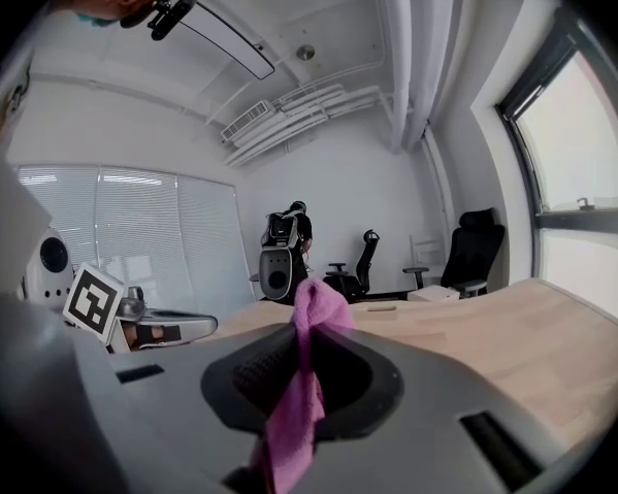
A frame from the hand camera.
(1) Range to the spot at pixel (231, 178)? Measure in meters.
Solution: 2.62 m
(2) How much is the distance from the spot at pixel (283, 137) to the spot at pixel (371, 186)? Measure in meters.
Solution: 1.53 m
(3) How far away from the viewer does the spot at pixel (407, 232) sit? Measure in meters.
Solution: 1.82 m
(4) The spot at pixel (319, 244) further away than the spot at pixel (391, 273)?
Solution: yes
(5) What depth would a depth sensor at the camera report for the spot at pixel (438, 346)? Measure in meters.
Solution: 0.26 m
